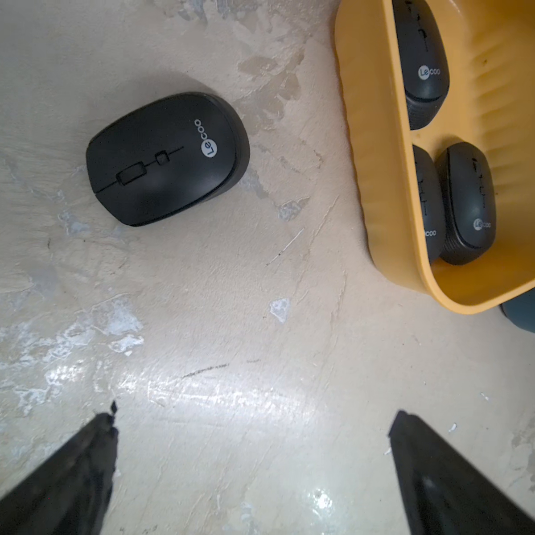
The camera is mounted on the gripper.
Would a gripper entering from the right border of the photo reach the black mouse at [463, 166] sooner than one entering from the left border?
A) no B) yes
B
Cropping away the half of the image with the black mouse, which half would be kept, left or right?
A) right B) left
B
If a flash went off at the camera, which object would its light reach first, the black mouse or the black mice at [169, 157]?
A) the black mice B) the black mouse
A
Sliding the black mice straight sideways out of the frame, which way is the shorter trip, right or left?
A) left B) right
A
Seen from the wrist camera, if the gripper carried a box over to the black mice, which way would the gripper move, right or left?
A) right B) left
B
